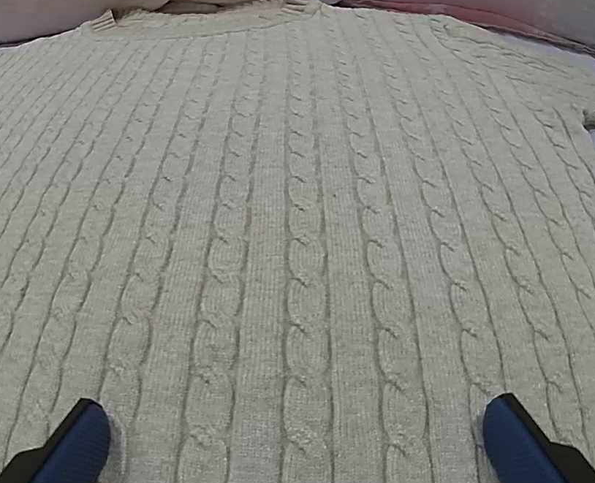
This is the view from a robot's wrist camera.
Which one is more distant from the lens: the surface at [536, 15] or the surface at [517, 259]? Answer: surface at [536, 15]
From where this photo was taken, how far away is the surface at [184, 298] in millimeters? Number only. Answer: 139
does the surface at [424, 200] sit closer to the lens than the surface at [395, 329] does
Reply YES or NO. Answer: NO
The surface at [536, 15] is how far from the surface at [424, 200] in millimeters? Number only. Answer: 313
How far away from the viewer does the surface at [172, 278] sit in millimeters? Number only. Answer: 144
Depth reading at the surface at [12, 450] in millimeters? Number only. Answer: 102
